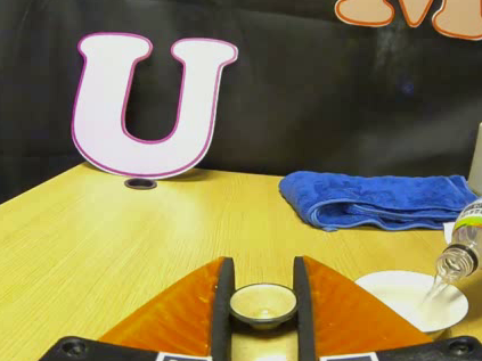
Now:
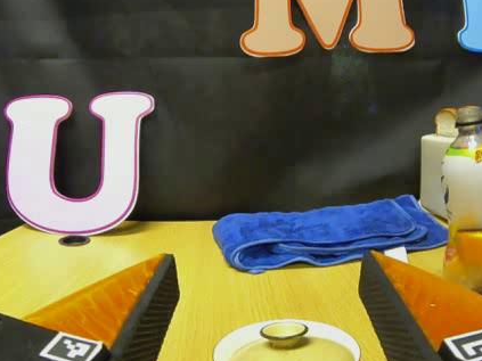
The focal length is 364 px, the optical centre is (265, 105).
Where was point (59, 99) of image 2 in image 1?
[140, 39]
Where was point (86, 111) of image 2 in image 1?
[166, 53]
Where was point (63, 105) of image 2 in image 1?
[143, 45]
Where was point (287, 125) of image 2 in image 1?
[362, 94]
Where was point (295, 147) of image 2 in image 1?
[366, 115]
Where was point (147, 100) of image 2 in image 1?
[232, 50]
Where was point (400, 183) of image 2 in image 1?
[453, 163]
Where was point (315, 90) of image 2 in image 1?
[392, 64]
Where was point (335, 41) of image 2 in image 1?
[420, 21]
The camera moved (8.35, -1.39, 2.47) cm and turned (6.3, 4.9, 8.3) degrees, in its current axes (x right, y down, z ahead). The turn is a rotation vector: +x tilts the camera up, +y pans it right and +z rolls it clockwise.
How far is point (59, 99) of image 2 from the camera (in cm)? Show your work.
In image 1: (140, 39)
Lens distortion: too large to triangulate
Depth ≈ 58.9 cm
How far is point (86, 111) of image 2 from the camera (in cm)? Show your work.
In image 1: (166, 53)
Lens distortion: too large to triangulate
Depth ≈ 60.2 cm
